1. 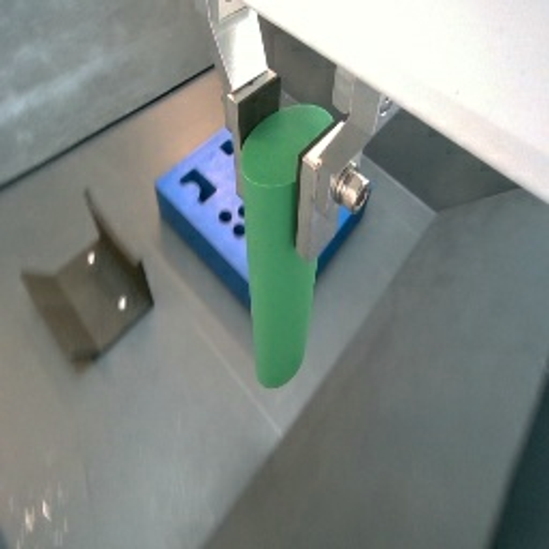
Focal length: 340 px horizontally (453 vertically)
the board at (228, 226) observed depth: 44.5 cm.
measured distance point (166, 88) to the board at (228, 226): 33.1 cm.
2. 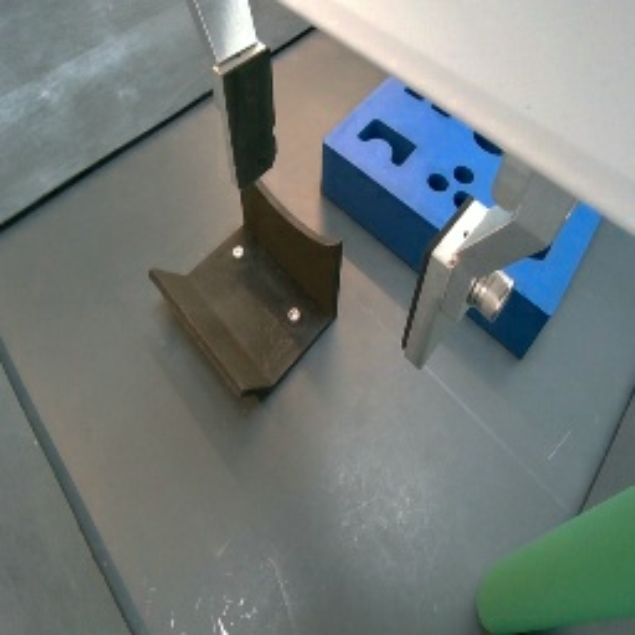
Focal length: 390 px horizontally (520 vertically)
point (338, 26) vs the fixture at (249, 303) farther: The fixture at (249, 303).
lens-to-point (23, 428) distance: 28.6 cm.
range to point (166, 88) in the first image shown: 64.4 cm.
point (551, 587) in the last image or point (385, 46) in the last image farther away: Point (551, 587) in the last image.
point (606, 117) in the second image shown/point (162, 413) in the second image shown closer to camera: Point (606, 117) in the second image shown.
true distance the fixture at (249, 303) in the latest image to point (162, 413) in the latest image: 9.9 cm.
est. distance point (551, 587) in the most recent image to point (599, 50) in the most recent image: 18.5 cm.
